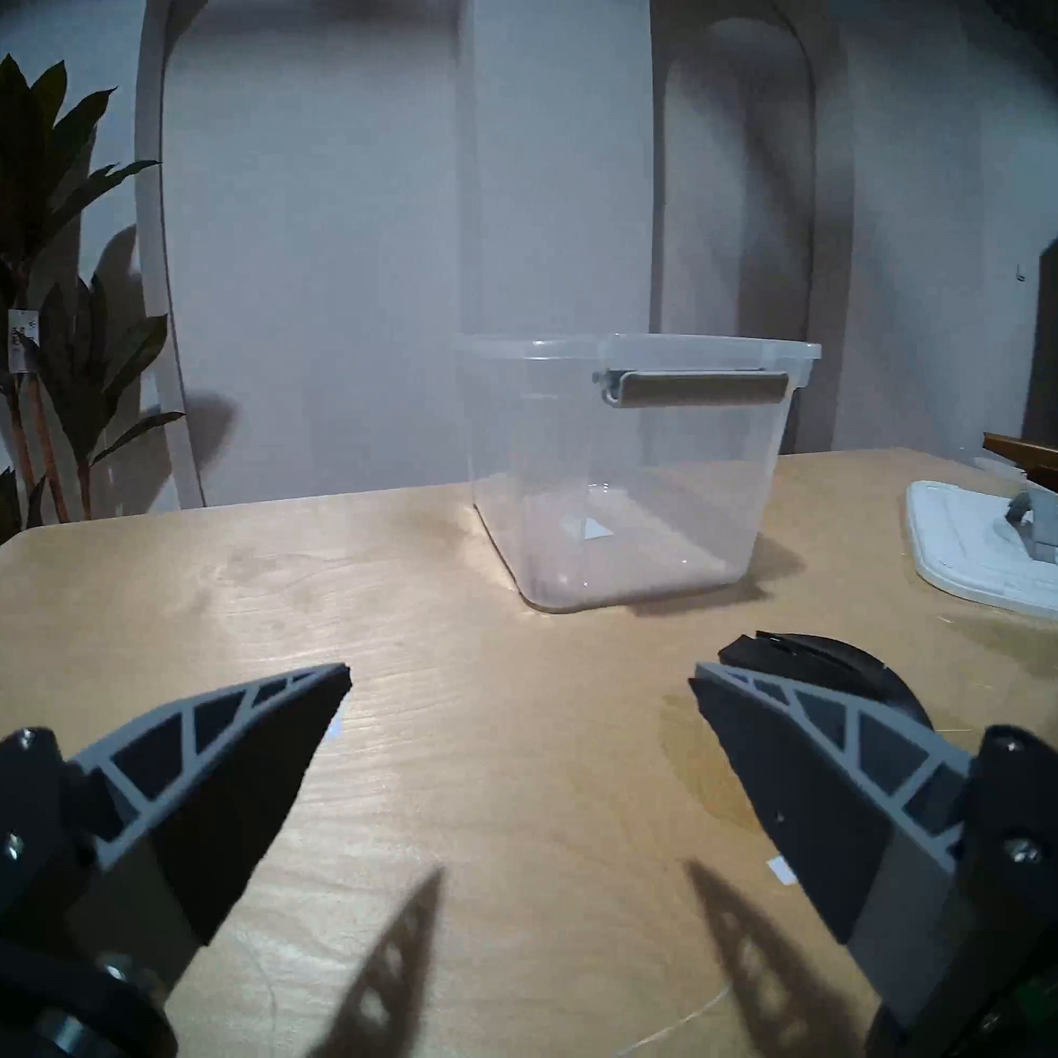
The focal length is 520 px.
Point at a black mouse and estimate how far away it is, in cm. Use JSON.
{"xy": [813, 659], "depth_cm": 22.0}
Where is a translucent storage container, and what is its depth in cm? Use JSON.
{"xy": [623, 453], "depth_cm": 28.8}
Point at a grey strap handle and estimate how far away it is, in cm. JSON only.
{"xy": [728, 387], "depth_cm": 25.9}
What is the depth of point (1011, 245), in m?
2.117
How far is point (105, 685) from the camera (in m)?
0.252
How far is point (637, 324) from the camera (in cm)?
145.4
